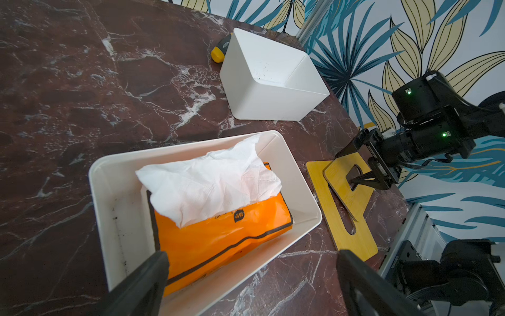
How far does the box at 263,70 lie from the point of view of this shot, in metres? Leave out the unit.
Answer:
0.438
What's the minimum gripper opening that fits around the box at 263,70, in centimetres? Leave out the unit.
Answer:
22.7
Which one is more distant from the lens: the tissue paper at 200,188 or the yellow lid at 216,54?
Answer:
yellow lid
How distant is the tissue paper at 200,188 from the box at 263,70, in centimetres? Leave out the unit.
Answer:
36.3
